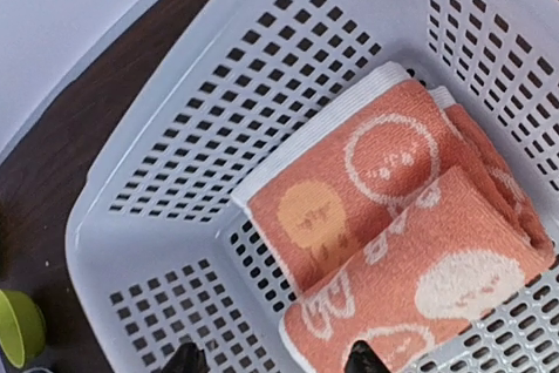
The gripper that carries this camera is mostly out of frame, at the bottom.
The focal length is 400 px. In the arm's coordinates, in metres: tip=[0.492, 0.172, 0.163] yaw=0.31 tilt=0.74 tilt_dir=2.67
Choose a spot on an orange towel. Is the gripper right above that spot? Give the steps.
Orange towel: at (402, 244)
Where the gripper would land: (383, 279)
Gap right in the image: about 0.008 m
Gap up in the image: about 0.016 m
Image right, in the arm's axes = (cos(yaw), sin(yaw)) = (cos(0.31), sin(0.31)) = (0.952, 0.305)
Image up, in the arm's axes = (-sin(yaw), cos(yaw)) = (-0.305, 0.952)
Move = gap right * image right + gap up * image up = 0.008 * (0.952, 0.305) + 0.016 * (-0.305, 0.952) = (0.003, 0.018) m
New position = tip + move = (0.492, 0.172) + (0.003, 0.018) = (0.495, 0.190) m
Length of the move = sqrt(0.003^2 + 0.018^2) = 0.018 m
Lined up (within 0.02 m)? 0.018 < 0.02, so yes
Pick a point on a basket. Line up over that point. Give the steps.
Basket: at (179, 103)
Where the gripper would land: (383, 279)
Gap right in the image: about -0.078 m
Gap up in the image: about 0.083 m
Image right, in the arm's axes = (cos(yaw), sin(yaw)) = (cos(0.31), sin(0.31)) = (0.952, 0.305)
Image up, in the arm's axes = (-sin(yaw), cos(yaw)) = (-0.305, 0.952)
Move = gap right * image right + gap up * image up = -0.078 * (0.952, 0.305) + 0.083 * (-0.305, 0.952) = (-0.100, 0.055) m
New position = tip + move = (0.492, 0.172) + (-0.100, 0.055) = (0.392, 0.227) m
Length of the move = sqrt((-0.100)^2 + 0.055^2) = 0.114 m
Lined up before the move (within 0.02 m)? 0.114 >= 0.02, so no
